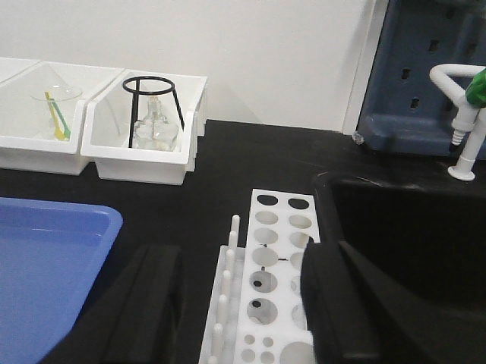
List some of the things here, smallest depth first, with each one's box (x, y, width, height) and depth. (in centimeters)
1. white tube rack: [199, 190, 121, 174], 27.6 cm
2. blue tray: [0, 198, 122, 166], 44.5 cm
3. white pipe faucet: [430, 64, 56, 116], 46.4 cm
4. black ring stand: [122, 76, 63, 72], 56.2 cm
5. white plastic bin: [81, 70, 126, 115], 59.9 cm
6. clear glass flask: [133, 96, 46, 55], 62.1 cm
7. white plastic bin: [0, 61, 122, 114], 63.4 cm
8. yellow green stick: [44, 92, 22, 48], 64.3 cm
9. black sink: [302, 174, 184, 190], 69.4 cm
10. white plastic bin: [0, 58, 39, 24], 72.1 cm

